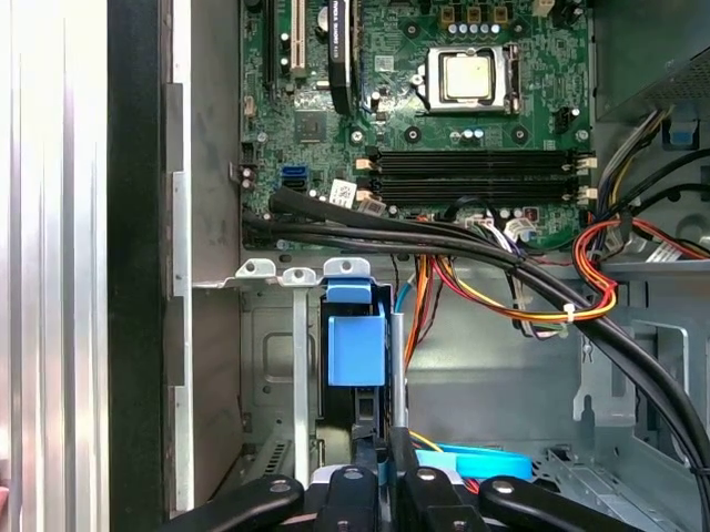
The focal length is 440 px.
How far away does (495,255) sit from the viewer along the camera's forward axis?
24.3cm

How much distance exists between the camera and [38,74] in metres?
0.324

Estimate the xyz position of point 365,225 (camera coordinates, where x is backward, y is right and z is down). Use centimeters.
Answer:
(-23.6, 0.5, -2.4)

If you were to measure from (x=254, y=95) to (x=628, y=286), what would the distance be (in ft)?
0.907

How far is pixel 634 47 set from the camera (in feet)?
0.891

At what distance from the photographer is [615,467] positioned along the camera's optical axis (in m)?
0.284

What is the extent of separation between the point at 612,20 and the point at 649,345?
8.85 inches

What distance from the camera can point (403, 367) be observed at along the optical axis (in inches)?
6.91

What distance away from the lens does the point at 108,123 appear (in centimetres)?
14.9

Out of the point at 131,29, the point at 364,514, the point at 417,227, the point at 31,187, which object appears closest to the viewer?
the point at 364,514

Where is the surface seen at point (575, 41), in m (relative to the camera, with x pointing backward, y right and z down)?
(-0.306, 0.155, -0.162)

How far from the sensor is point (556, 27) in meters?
0.305

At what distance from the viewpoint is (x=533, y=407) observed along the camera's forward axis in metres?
0.320

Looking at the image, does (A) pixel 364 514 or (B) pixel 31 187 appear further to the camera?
(B) pixel 31 187

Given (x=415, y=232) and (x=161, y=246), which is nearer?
(x=161, y=246)

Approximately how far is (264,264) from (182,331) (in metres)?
0.038

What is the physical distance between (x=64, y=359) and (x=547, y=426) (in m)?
0.361

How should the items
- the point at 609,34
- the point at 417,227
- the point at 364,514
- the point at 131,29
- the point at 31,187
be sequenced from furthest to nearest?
the point at 31,187 > the point at 609,34 > the point at 417,227 > the point at 131,29 > the point at 364,514

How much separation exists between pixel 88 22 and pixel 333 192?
0.252 meters

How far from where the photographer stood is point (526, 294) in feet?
0.846

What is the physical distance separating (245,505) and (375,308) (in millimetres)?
94

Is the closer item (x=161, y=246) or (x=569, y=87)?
(x=161, y=246)

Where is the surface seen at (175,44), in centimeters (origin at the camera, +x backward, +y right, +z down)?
(-15.5, -6.4, -8.1)
